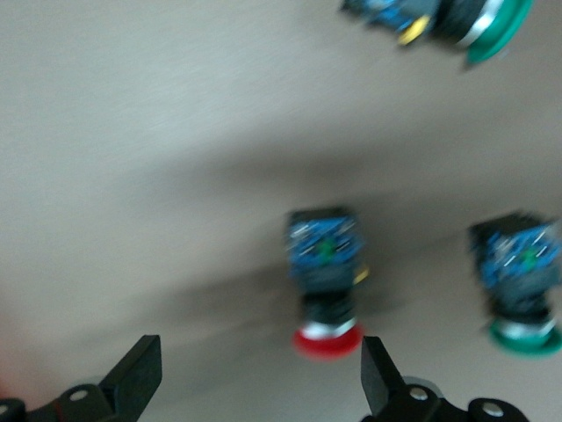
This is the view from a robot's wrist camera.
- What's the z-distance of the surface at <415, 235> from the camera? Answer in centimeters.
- 20.6 cm.
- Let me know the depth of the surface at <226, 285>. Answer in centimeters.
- 20.4 cm.
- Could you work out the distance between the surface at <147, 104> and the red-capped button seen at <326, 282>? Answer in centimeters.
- 13.2 cm.
